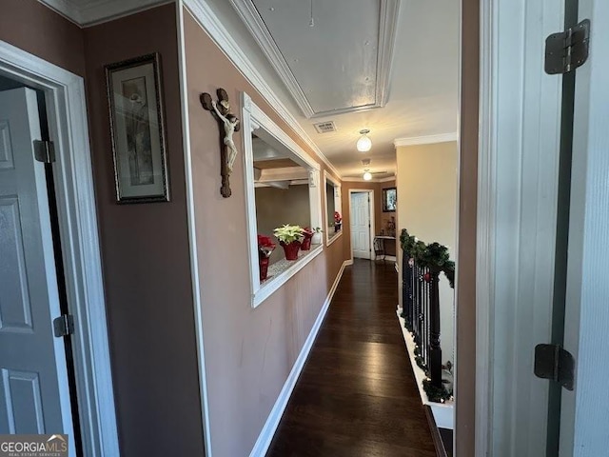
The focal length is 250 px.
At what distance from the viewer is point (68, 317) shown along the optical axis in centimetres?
110

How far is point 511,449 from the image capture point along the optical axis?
69 cm

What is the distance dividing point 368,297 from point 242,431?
3361 mm

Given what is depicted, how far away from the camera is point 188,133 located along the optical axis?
1.04 m

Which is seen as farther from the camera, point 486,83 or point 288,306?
point 288,306

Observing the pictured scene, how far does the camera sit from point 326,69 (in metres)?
1.62

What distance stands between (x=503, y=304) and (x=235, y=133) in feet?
4.60

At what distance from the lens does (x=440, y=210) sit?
346cm

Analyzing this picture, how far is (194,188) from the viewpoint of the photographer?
106 centimetres

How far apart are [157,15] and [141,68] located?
211 millimetres

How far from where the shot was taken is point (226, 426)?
126 centimetres

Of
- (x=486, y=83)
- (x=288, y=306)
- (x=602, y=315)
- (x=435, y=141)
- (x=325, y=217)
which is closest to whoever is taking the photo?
(x=602, y=315)

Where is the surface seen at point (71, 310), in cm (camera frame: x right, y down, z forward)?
(-101, 36, 110)

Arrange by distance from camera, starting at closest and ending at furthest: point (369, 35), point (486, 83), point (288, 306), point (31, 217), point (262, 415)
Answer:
1. point (486, 83)
2. point (31, 217)
3. point (369, 35)
4. point (262, 415)
5. point (288, 306)

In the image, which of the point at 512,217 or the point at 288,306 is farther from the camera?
the point at 288,306

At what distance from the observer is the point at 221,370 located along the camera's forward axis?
1.23 m

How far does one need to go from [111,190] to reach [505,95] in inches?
57.1

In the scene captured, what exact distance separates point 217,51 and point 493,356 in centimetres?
164

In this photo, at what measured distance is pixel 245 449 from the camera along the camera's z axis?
1453 mm

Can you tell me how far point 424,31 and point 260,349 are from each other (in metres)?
2.09

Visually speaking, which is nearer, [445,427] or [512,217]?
[512,217]

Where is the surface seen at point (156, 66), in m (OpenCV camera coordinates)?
(-0.60, -0.65, 1.02)

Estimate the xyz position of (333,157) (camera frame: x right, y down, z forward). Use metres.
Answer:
(0.51, -1.24, 4.39)
